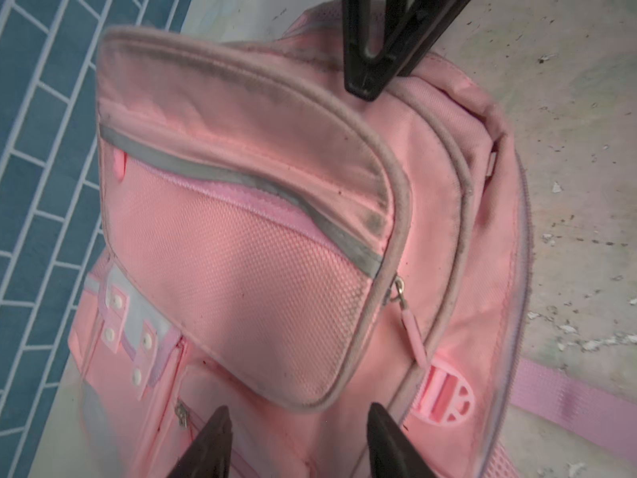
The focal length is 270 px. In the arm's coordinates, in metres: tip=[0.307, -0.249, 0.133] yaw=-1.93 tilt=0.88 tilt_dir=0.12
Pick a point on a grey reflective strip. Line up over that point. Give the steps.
Grey reflective strip: pixel (362, 256)
Where the gripper would land: (333, 398)
Offset right in the picture ≈ 0.025 m
Offset up in the picture ≈ 0.054 m
Picture right, in the arm's axes = (cos(yaw), sin(yaw)) = (cos(-1.93), sin(-1.93)) = (-0.352, -0.936)
Picture up, in the arm's axes = (-sin(yaw), cos(yaw)) = (0.936, -0.352)
Move = offset right · picture right + offset up · picture up = 0.025 · (-0.352, -0.936) + 0.054 · (0.936, -0.352) = (0.042, -0.042) m
New position = tip + move = (0.307, -0.249) + (0.042, -0.042) = (0.349, -0.291) m
Length of the move = √(0.042² + (-0.042)²) = 0.059 m
Lined up already (within 0.02 m)? 0.059 ≥ 0.02, so no
